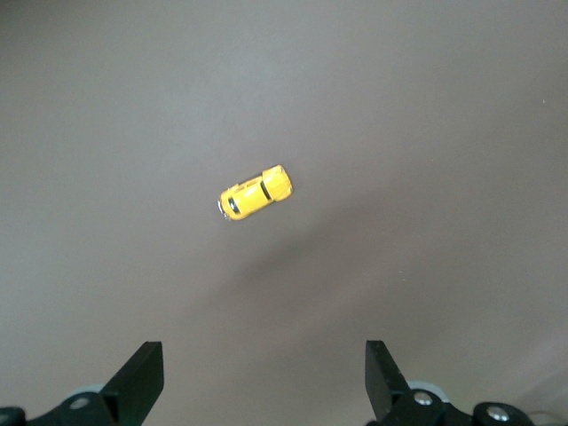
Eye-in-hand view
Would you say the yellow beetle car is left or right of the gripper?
left
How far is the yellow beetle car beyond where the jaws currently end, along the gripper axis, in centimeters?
32.9
